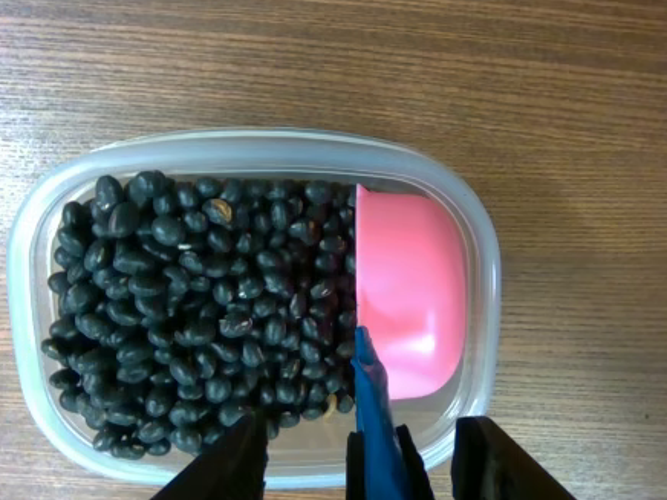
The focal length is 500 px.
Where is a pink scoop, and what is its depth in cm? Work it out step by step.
Position in the image: (409, 237)
Edges: (411, 194), (411, 396)
Apparent size = 396 - 194 = 202 px
Physical size ≈ 6.3 cm
Depth = focal length × physical size / apparent size = 500 × 6.3 / 202 = 15.6 cm
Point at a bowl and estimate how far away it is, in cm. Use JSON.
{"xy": [297, 153], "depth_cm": 15.7}
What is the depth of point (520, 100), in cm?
22.8
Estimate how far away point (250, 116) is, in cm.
22.4
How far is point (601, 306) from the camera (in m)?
0.25
